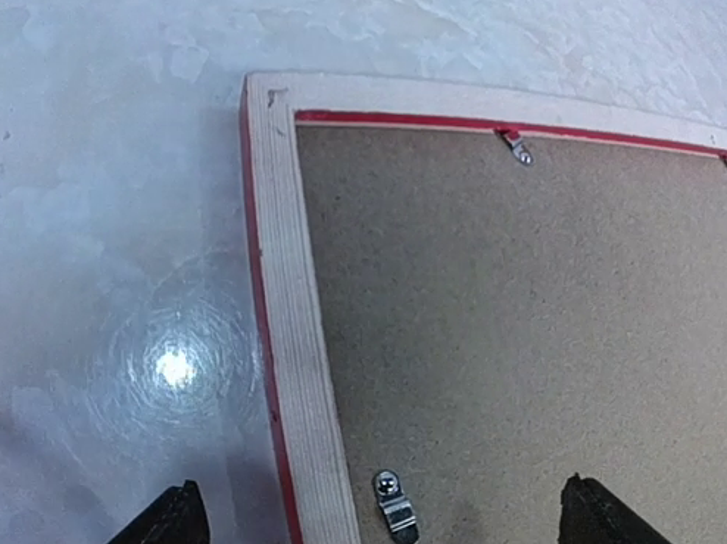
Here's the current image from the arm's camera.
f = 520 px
1. How far does the arm still need to advance before the fingertips are even with the small metal clip located at [398, 512], in meters? No need to be exact.
0.03 meters
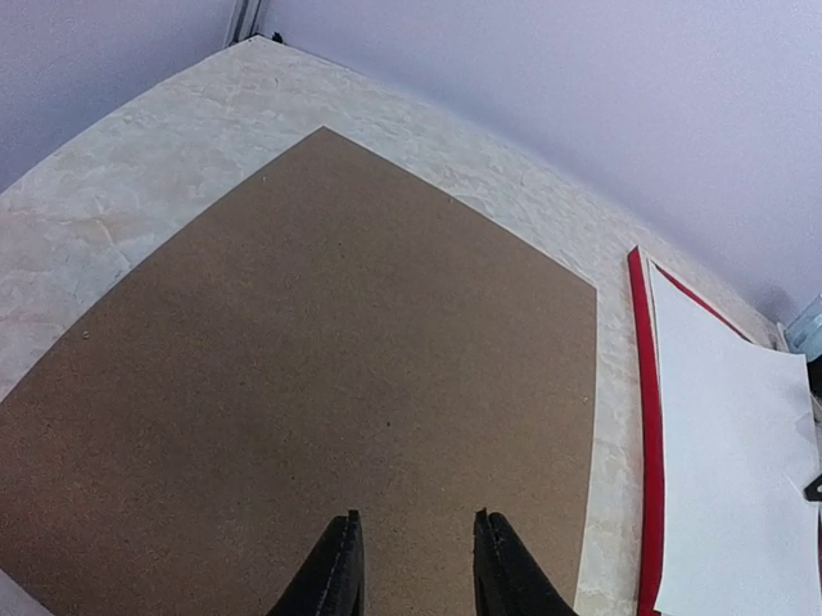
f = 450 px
2. How far does the arm still need to advance before the fingertips are even with the brown backing board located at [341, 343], in meters? No need to be exact.
0.16 meters
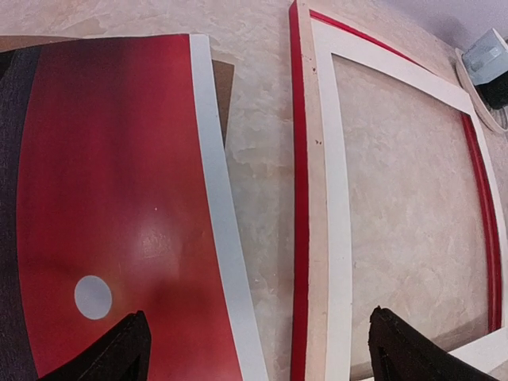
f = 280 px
3. How far does the arm still need to advance before the fingertips are even with the dark red strip located at [300, 297], in meters? No need to be exact.
0.07 meters
